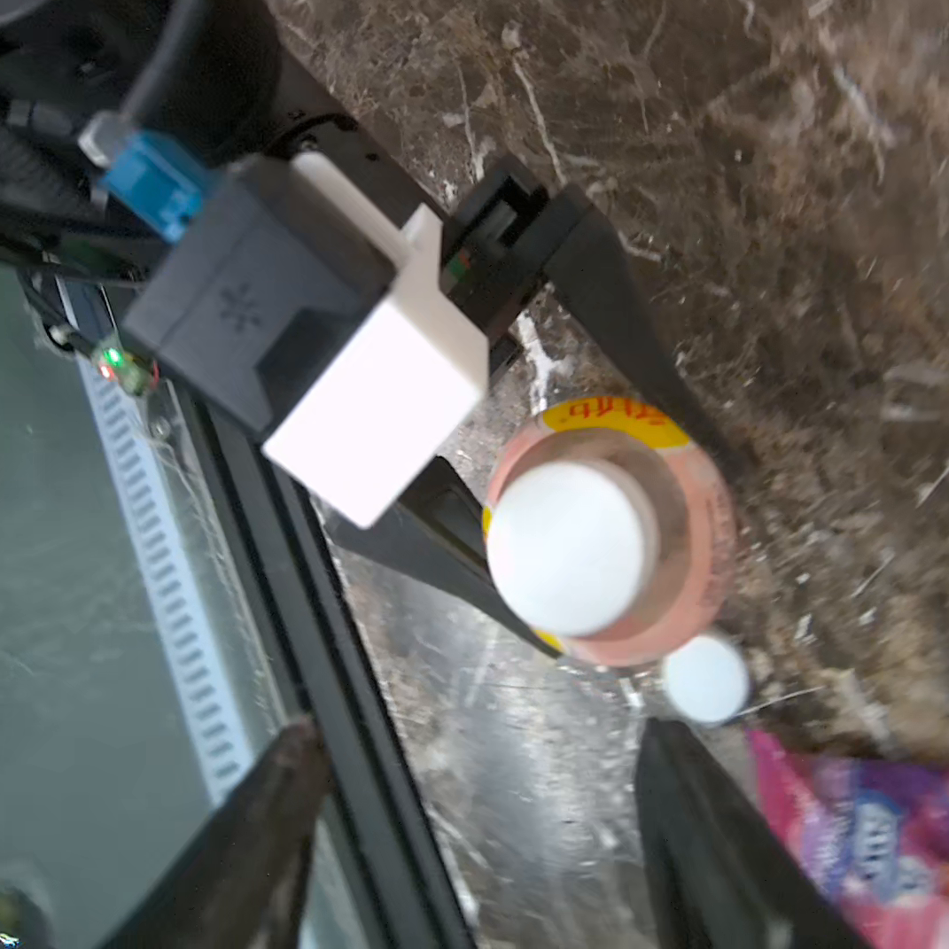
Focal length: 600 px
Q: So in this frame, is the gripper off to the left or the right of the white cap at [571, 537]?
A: left
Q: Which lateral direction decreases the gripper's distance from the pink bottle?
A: right
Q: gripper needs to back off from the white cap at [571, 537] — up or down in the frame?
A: down
